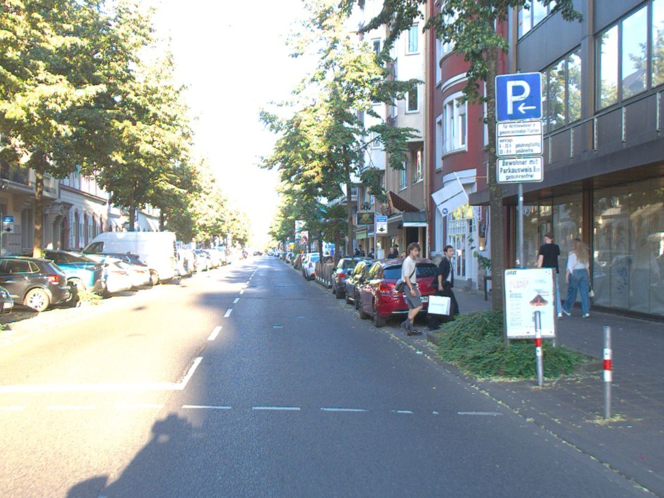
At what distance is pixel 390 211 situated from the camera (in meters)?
42.4

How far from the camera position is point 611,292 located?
1886 cm

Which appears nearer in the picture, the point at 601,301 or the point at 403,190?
the point at 601,301

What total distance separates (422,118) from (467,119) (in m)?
9.42

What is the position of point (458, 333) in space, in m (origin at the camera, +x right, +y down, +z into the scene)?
(1.99, 1.28, 13.12)

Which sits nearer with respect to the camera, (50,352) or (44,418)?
(44,418)

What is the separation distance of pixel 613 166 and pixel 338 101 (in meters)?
21.7

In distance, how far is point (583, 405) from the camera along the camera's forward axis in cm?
873

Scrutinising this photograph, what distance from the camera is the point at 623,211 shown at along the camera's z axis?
1835 centimetres

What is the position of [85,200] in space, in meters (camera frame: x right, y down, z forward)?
(-16.33, -3.08, 53.68)

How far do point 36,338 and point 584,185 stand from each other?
12316mm

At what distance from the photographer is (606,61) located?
20.0 meters

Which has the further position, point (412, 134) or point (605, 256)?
point (412, 134)

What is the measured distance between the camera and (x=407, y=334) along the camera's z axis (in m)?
16.6

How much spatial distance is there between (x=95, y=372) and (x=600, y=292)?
1161 cm

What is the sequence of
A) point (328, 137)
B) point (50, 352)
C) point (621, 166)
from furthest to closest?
point (328, 137) → point (621, 166) → point (50, 352)

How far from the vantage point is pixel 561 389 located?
9637 millimetres

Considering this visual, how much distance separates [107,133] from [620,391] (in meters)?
21.0

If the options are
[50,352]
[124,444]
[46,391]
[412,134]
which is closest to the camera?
[124,444]

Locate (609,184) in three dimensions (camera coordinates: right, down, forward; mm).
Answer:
(6187, -1365, 18776)

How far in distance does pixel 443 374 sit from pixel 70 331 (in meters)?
9.12

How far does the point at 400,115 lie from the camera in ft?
132

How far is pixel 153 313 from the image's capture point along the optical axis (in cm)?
2211
